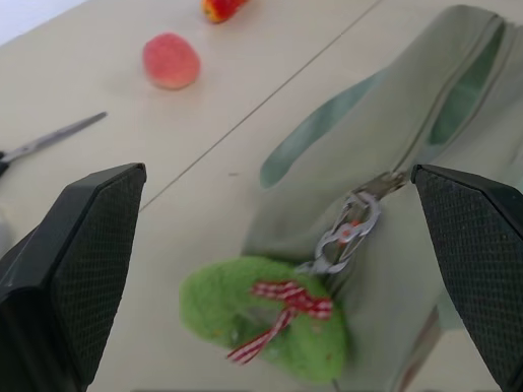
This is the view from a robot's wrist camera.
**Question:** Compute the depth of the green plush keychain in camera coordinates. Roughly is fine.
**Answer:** 0.16 meters

